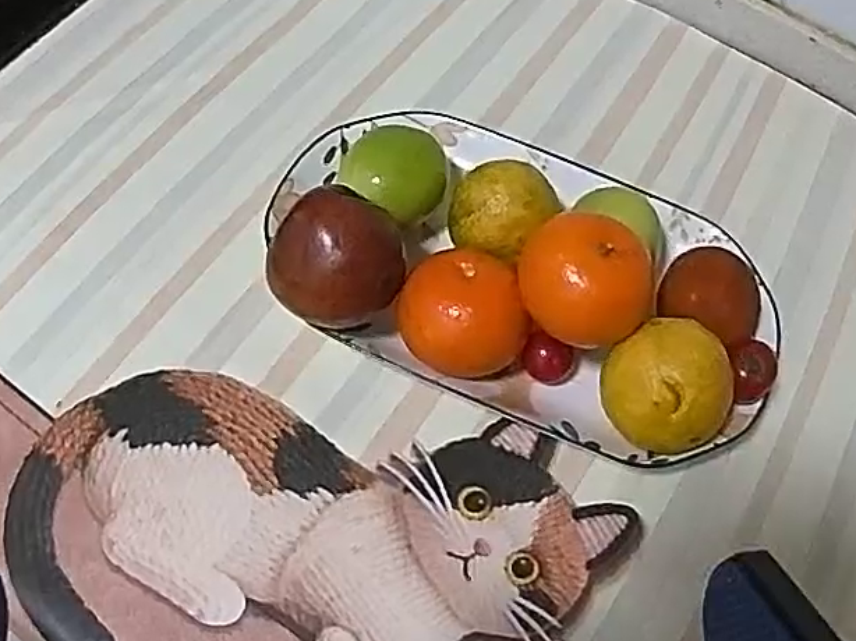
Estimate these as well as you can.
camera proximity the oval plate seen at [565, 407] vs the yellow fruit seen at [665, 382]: The yellow fruit.
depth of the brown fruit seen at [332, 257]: 37.5 cm.
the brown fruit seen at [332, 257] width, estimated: 6.1 cm.
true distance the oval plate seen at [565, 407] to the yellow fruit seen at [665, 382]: 6.5 cm.
